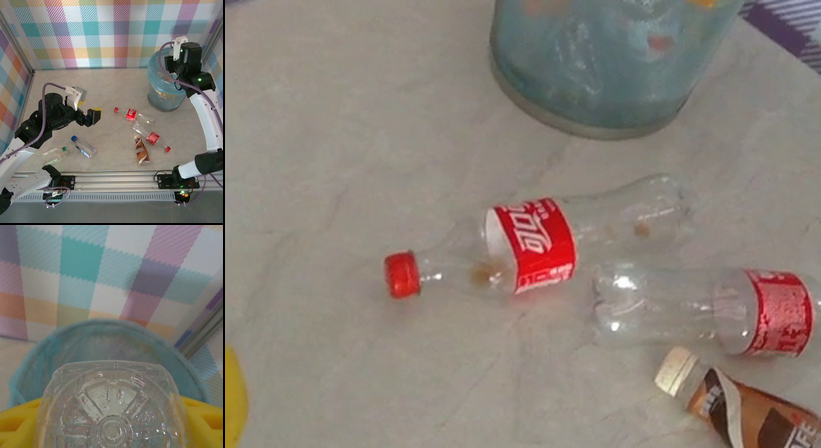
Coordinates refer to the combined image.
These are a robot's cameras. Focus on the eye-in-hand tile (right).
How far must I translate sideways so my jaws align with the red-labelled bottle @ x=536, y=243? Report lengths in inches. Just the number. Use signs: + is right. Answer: -0.4
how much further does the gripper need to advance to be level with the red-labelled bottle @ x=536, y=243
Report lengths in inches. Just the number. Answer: 11.7
